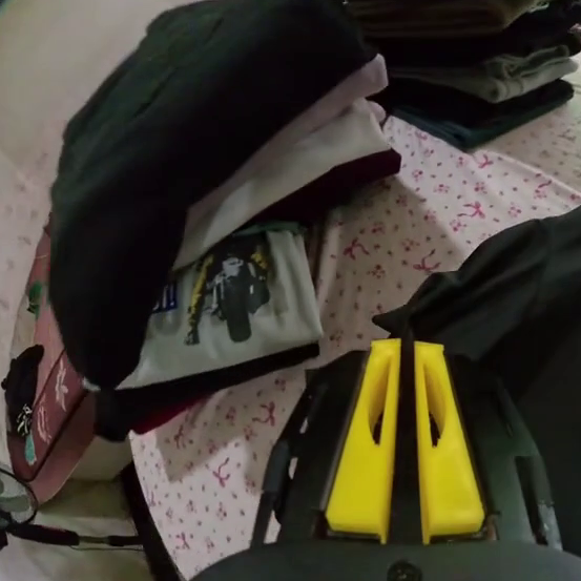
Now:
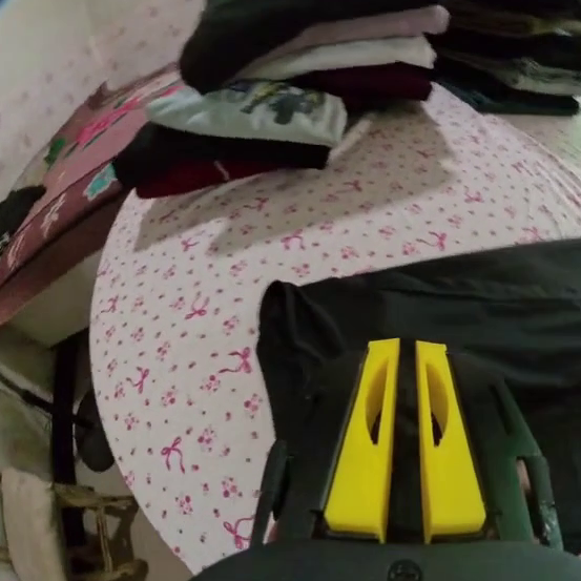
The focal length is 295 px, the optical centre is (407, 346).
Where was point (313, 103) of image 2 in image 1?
[264, 275]
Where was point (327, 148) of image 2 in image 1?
[309, 346]
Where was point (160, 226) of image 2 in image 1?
[177, 450]
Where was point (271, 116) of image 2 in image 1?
[223, 330]
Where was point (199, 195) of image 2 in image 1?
[196, 406]
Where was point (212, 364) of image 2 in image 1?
out of view
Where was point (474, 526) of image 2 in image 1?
on the gripper
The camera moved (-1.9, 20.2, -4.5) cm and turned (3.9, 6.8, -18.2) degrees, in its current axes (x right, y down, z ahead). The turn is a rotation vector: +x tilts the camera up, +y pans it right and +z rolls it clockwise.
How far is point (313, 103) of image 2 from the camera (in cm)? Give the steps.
In image 1: (264, 275)
Lens distortion: too large to triangulate
Depth by eye ≈ 27.0 cm
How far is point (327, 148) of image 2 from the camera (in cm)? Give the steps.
In image 1: (309, 346)
Lens distortion: too large to triangulate
Depth by eye ≈ 27.8 cm
